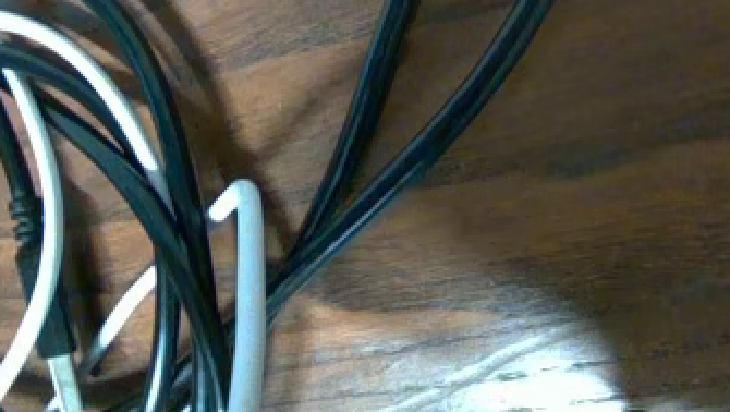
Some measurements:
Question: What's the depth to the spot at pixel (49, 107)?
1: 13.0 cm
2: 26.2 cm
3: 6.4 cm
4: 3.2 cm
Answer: 1

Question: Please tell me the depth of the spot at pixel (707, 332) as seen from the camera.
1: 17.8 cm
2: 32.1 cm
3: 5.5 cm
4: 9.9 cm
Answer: 4

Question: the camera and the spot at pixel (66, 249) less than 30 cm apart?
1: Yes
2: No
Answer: 1

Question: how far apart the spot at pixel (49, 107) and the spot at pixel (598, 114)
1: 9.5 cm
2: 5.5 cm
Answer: 1

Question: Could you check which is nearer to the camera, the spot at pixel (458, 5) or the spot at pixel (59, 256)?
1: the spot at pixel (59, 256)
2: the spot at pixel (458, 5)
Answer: 2

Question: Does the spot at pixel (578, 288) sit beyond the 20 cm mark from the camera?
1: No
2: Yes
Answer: 1

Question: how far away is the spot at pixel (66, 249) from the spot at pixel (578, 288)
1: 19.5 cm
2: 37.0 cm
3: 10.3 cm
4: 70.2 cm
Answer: 3

